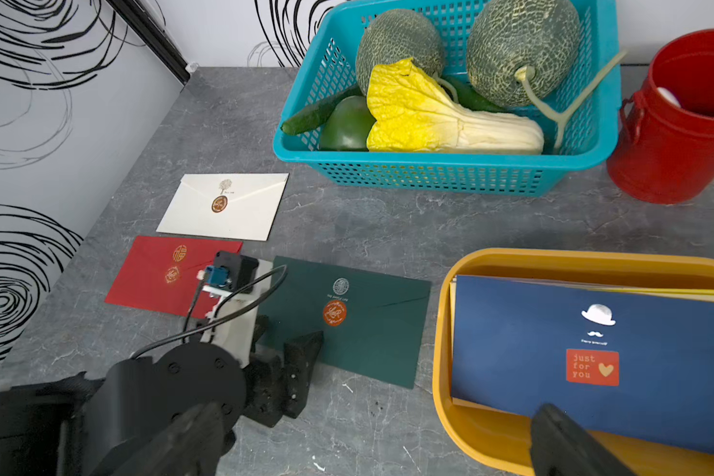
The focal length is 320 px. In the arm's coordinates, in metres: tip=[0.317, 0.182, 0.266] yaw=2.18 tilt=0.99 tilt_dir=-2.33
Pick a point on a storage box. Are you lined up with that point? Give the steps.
Storage box: pixel (481, 433)
Spot straight below the gripper: (448, 424)
Gap right in the picture ≈ 0.024 m
Gap up in the picture ≈ -0.006 m
Picture right, in the arm's axes = (cos(yaw), sin(yaw)) = (cos(2.18), sin(2.18)) = (-0.572, 0.820)
Picture up, in the arm's axes = (-sin(yaw), cos(yaw)) = (-0.820, -0.572)
Move = gap right × picture right + gap up × picture up = 0.024 × (-0.572, 0.820) + (-0.006) × (-0.820, -0.572) = (-0.009, 0.023) m
Target = tip + move = (0.317, 0.182) + (-0.009, 0.023) = (0.308, 0.205) m
Distance to move = √((-0.009)² + 0.023²) = 0.025 m
Lined up (within 0.02 m)? 0.025 ≥ 0.02, so no
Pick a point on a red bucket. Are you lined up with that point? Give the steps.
Red bucket: pixel (672, 159)
Spot straight below the gripper: (448, 424)
Gap right in the picture ≈ 0.218 m
Gap up in the picture ≈ 0.197 m
Picture right, in the arm's axes = (cos(yaw), sin(yaw)) = (cos(2.18), sin(2.18)) = (-0.572, 0.820)
Picture up, in the arm's axes = (-sin(yaw), cos(yaw)) = (-0.820, -0.572)
Move = gap right × picture right + gap up × picture up = 0.218 × (-0.572, 0.820) + 0.197 × (-0.820, -0.572) = (-0.286, 0.066) m
Target = tip + move = (0.317, 0.182) + (-0.286, 0.066) = (0.031, 0.248) m
Distance to move = √((-0.286)² + 0.066²) = 0.294 m
Lined up (within 0.02 m)? 0.294 ≥ 0.02, so no
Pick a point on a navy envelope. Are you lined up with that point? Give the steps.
Navy envelope: pixel (621, 329)
Spot straight below the gripper: (448, 424)
Gap right in the picture ≈ 0.140 m
Gap up in the picture ≈ 0.063 m
Picture right, in the arm's axes = (cos(yaw), sin(yaw)) = (cos(2.18), sin(2.18)) = (-0.572, 0.820)
Picture up, in the arm's axes = (-sin(yaw), cos(yaw)) = (-0.820, -0.572)
Move = gap right × picture right + gap up × picture up = 0.140 × (-0.572, 0.820) + 0.063 × (-0.820, -0.572) = (-0.132, 0.079) m
Target = tip + move = (0.317, 0.182) + (-0.132, 0.079) = (0.185, 0.261) m
Distance to move = √((-0.132)² + 0.079²) = 0.154 m
Lined up (within 0.02 m)? 0.154 ≥ 0.02, so no
